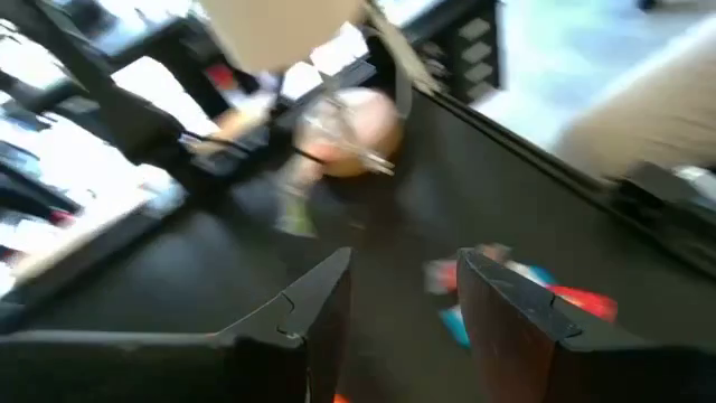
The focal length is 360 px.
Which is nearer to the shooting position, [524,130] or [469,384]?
[469,384]

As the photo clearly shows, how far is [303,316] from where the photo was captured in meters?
0.065

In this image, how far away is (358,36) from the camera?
602mm

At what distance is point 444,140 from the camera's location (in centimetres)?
46.1

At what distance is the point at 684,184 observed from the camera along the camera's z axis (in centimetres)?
27.7

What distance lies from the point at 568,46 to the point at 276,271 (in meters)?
1.900

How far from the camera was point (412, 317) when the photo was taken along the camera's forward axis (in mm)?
342

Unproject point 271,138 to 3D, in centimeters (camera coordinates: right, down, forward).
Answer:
(-14.2, -10.5, 57.1)

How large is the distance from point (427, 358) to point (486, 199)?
0.176 metres

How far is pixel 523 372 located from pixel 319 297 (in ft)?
0.137

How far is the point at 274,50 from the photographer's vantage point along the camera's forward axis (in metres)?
0.345

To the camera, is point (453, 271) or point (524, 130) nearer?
point (453, 271)

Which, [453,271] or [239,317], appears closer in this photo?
[453,271]

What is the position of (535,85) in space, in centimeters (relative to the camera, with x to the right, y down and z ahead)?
(80.1, -55.0, 165.6)

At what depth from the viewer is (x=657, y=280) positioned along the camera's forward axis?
290 millimetres

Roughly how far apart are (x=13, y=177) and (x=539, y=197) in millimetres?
2232

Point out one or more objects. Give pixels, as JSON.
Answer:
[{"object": "blurred loose candy", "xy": [584, 300]}]

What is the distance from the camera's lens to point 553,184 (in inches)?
14.69
